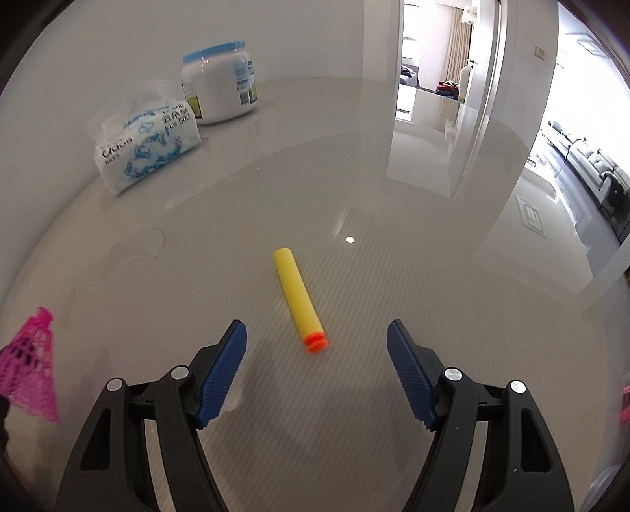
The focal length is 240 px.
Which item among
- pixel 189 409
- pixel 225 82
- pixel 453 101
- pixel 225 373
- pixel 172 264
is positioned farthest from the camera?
pixel 453 101

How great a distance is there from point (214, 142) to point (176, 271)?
0.816 ft

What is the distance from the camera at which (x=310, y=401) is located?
0.113 meters

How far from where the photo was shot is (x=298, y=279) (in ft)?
0.490

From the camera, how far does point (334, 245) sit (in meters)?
0.176

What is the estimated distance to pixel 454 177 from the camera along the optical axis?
239mm

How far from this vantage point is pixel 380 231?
0.184m

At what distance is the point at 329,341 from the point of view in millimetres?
133

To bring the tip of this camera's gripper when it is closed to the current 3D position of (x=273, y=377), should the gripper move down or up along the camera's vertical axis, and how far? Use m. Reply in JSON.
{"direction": "down", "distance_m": 0.022}

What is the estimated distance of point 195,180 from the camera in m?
0.245

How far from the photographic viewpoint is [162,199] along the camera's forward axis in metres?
0.227

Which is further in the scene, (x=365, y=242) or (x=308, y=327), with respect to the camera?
(x=365, y=242)

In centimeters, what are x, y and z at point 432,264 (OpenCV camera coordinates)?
(8.5, -0.4, 16.4)

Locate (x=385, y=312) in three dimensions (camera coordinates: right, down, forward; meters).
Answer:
(0.042, 0.026, 0.143)

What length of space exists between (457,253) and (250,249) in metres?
0.161

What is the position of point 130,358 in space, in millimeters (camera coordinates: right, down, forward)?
(-129, 62, 122)

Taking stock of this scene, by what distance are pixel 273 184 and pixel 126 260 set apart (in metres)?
0.163

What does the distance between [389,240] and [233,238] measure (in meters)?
0.122

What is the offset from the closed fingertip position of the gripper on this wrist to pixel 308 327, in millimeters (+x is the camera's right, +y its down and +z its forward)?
(-5, -5, -1)

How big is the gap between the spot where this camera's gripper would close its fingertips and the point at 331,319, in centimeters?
1.6

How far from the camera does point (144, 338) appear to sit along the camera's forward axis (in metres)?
0.132

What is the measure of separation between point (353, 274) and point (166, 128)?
31.5cm

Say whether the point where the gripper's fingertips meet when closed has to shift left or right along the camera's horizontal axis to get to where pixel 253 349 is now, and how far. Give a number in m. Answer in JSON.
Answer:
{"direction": "left", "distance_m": 0.037}

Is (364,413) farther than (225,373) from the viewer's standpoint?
Yes

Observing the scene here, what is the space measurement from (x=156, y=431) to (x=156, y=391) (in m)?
0.079

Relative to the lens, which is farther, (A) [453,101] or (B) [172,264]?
(A) [453,101]

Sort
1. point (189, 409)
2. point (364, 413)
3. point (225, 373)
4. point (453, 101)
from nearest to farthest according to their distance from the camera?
point (189, 409)
point (225, 373)
point (364, 413)
point (453, 101)
